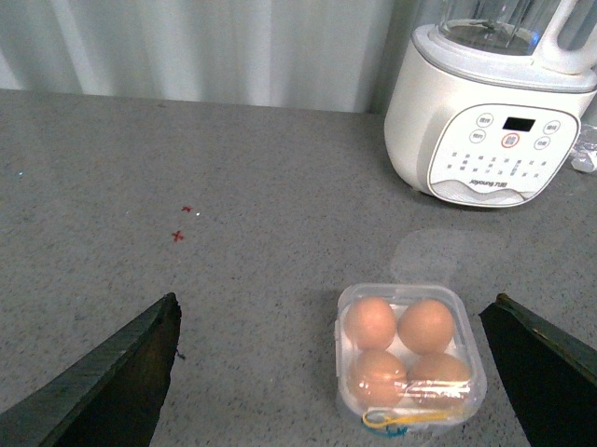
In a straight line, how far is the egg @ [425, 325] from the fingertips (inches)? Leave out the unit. 8.4
